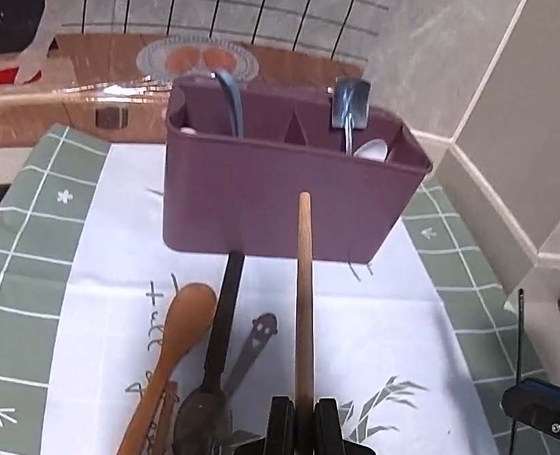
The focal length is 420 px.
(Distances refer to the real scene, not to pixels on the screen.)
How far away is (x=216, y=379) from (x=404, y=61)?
0.36 metres

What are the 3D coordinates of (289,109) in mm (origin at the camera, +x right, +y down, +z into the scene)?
(7, -95, 322)

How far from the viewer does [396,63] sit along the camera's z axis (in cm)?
40.9

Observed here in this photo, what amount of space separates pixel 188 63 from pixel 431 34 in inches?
9.78

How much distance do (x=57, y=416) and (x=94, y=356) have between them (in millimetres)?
46

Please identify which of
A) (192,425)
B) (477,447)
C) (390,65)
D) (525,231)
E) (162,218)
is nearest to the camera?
(192,425)

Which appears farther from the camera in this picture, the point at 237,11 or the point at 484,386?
the point at 237,11

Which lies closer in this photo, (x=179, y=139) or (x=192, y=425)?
(x=192, y=425)

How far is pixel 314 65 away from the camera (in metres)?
0.40

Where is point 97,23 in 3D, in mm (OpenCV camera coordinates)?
(-167, -195, 326)

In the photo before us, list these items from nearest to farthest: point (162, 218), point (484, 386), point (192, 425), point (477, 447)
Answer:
point (192, 425) < point (477, 447) < point (484, 386) < point (162, 218)

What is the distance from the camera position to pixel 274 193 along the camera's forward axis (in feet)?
0.93

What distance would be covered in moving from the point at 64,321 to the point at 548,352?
1.367ft

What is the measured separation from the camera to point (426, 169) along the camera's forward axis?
288mm

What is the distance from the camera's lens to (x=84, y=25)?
323mm

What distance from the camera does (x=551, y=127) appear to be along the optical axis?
33.7cm

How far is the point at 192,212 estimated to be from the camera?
0.937 feet

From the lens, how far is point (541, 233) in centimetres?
34.5

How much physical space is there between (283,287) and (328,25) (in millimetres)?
257

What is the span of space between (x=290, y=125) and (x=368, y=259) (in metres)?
0.13

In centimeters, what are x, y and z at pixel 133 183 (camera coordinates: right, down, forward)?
(-13.1, -4.3, 35.9)

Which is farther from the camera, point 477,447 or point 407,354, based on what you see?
point 407,354

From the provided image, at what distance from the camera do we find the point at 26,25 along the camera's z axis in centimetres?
30.3
